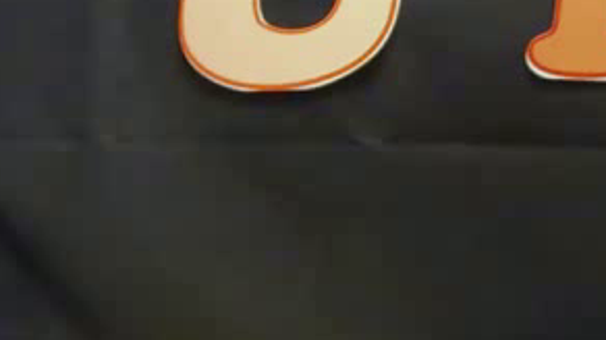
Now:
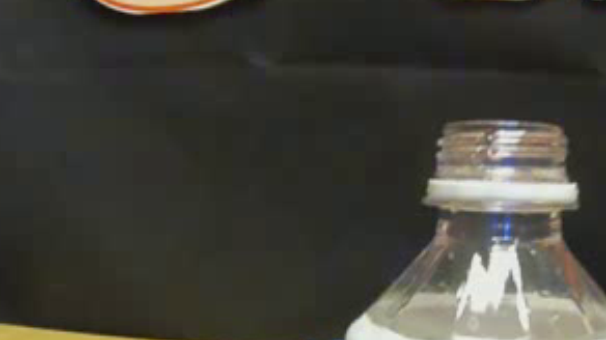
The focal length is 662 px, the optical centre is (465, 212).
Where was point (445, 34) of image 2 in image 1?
[543, 113]
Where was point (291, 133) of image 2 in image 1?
[402, 207]
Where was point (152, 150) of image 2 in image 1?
[266, 220]
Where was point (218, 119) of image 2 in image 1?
[331, 192]
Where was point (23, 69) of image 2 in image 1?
[132, 139]
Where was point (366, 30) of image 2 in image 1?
[468, 110]
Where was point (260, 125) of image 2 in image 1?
[372, 199]
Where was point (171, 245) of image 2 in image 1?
[285, 311]
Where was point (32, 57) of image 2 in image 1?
[140, 127]
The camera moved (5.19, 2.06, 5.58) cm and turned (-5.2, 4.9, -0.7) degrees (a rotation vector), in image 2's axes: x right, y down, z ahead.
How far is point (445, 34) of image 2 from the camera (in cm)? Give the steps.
In image 1: (543, 113)
Lens distortion: too large to triangulate
Depth ≈ 69.5 cm
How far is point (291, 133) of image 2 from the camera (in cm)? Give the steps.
In image 1: (402, 207)
Lens distortion: too large to triangulate
Depth ≈ 71.1 cm
